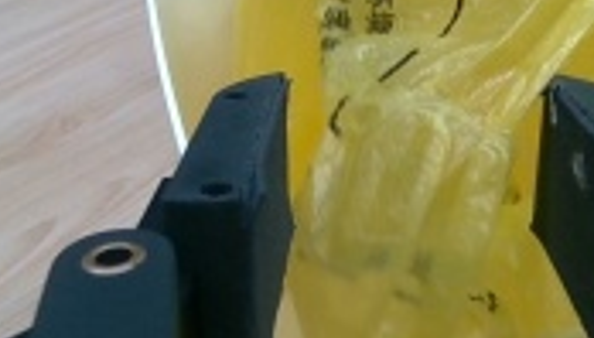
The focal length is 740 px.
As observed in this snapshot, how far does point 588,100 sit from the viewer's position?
0.296 ft

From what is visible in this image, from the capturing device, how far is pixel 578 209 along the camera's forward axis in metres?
0.088

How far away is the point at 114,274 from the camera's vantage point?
6.8 cm

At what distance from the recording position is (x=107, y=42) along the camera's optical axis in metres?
0.448

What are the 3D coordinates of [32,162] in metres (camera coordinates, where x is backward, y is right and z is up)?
(-0.375, -0.130, 0.004)

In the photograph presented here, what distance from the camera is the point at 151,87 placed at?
410 mm

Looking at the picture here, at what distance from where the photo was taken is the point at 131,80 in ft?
1.367

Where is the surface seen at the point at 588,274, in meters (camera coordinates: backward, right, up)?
(-0.086, 0.034, -0.012)

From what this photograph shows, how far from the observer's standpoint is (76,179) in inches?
14.27

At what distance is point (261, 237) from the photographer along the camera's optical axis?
8.0cm

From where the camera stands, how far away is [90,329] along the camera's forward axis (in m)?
0.062
